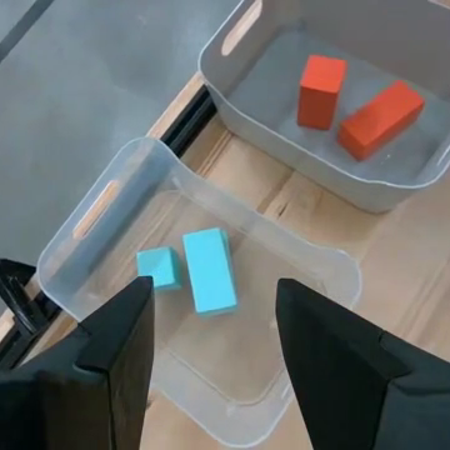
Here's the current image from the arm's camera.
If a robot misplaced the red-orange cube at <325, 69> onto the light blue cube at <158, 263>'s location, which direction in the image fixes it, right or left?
right
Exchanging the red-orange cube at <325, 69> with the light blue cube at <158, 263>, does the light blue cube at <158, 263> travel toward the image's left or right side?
right
